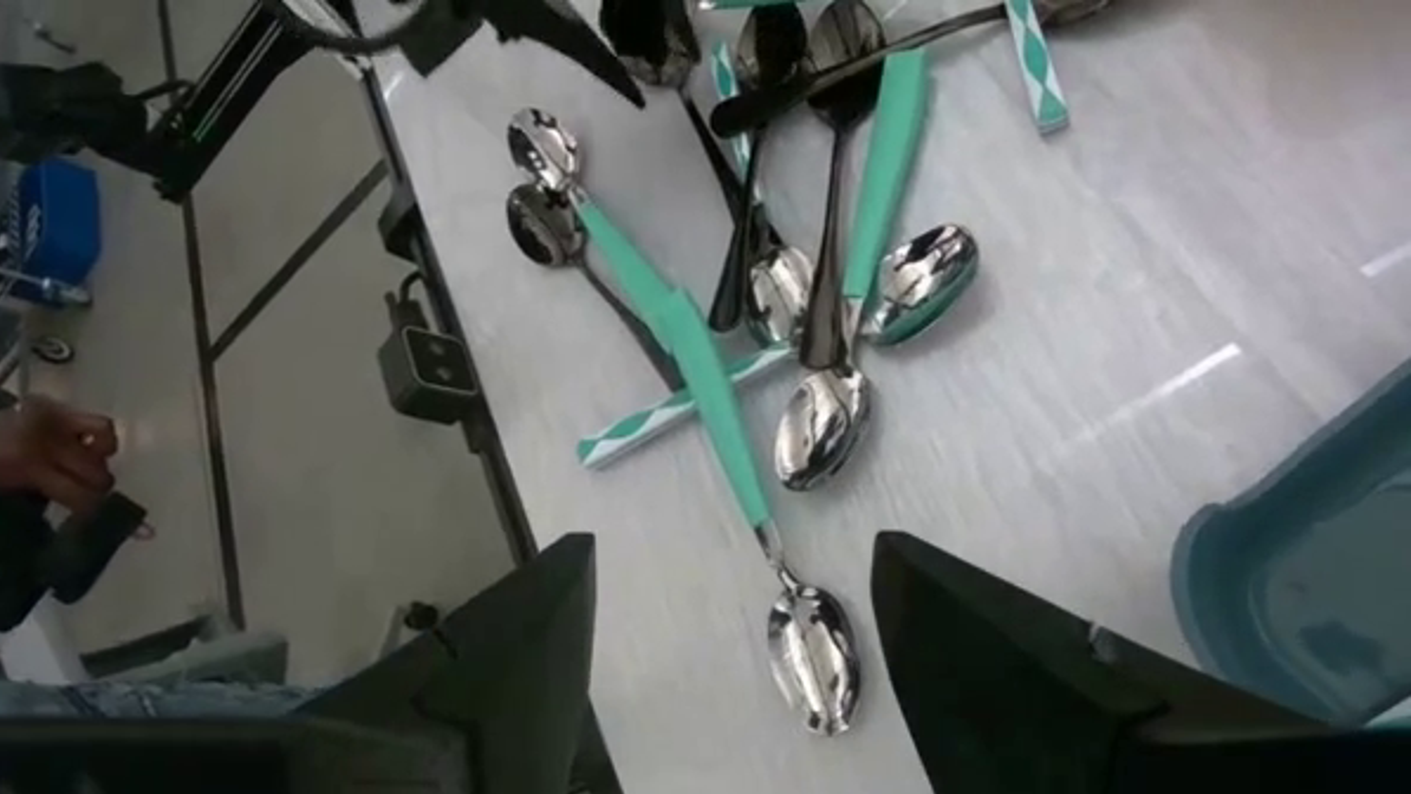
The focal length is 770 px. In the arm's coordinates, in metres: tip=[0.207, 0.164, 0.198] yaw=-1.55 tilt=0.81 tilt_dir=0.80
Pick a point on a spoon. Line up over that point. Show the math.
Spoon: at (762, 105)
Going straight down, the gripper lands at: (1025, 567)
Gap right in the picture ~ -0.097 m
Gap up in the picture ~ 0.216 m
Picture right, in the arm's axes = (cos(yaw), sin(yaw)) = (cos(-1.55), sin(-1.55)) = (0.021, -1.000)
Picture up, in the arm's axes = (-sin(yaw), cos(yaw)) = (1.000, 0.021)
Move = gap right * picture right + gap up * picture up = -0.097 * (0.021, -1.000) + 0.216 * (1.000, 0.021) = (0.214, 0.102) m
Target = tip + move = (0.207, 0.164) + (0.214, 0.102) = (0.421, 0.266) m
Length of the move = sqrt(0.214**2 + 0.102**2) = 0.237 m
Lined up before moving (within 0.02 m)? 0.237 >= 0.02, so no
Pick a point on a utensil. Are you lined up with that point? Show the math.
Utensil: at (547, 228)
Going straight down, the gripper lands at: (1025, 567)
Gap right in the picture ~ -0.224 m
Gap up in the picture ~ 0.184 m
Picture right, in the arm's axes = (cos(yaw), sin(yaw)) = (cos(-1.55), sin(-1.55)) = (0.021, -1.000)
Picture up, in the arm's axes = (-sin(yaw), cos(yaw)) = (1.000, 0.021)
Move = gap right * picture right + gap up * picture up = -0.224 * (0.021, -1.000) + 0.184 * (1.000, 0.021) = (0.179, 0.228) m
Target = tip + move = (0.207, 0.164) + (0.179, 0.228) = (0.386, 0.392) m
Length of the move = sqrt(0.179**2 + 0.228**2) = 0.290 m
Lined up (within 0.02 m)? 0.290 >= 0.02, so no
